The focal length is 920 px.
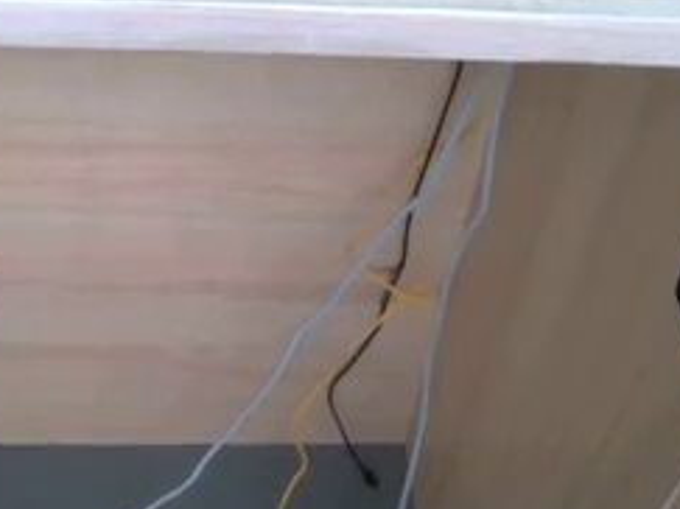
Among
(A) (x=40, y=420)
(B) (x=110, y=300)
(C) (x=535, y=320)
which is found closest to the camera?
(C) (x=535, y=320)

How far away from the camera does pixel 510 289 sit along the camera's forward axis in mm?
927

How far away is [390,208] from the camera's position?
1.067 meters

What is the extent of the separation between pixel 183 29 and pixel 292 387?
993mm

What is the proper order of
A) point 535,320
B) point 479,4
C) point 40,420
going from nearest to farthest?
point 479,4 < point 535,320 < point 40,420

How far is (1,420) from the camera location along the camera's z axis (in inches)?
50.21

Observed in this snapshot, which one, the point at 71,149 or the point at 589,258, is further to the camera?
the point at 71,149

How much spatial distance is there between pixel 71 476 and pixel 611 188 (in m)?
0.893

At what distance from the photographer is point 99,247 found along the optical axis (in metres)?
1.073

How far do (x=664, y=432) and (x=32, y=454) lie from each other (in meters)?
0.968

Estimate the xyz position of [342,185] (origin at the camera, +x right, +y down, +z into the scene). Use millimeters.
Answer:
(3, -73, 1040)

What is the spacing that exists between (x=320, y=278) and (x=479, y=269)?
207 millimetres

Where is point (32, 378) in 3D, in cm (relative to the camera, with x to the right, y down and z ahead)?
(-41.2, 16.9, 122.2)

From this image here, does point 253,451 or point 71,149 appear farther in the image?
point 253,451

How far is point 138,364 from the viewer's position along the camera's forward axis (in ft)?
3.987

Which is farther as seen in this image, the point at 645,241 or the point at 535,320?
the point at 535,320

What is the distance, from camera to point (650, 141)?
2.155 feet

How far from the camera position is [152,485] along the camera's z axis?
1.286 meters

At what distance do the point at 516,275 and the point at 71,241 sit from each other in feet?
1.651

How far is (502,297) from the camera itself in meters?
0.945

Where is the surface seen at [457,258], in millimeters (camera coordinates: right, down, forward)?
(136, 7, 1100)

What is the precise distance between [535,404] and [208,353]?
1.652 ft

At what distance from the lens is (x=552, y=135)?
0.829 metres
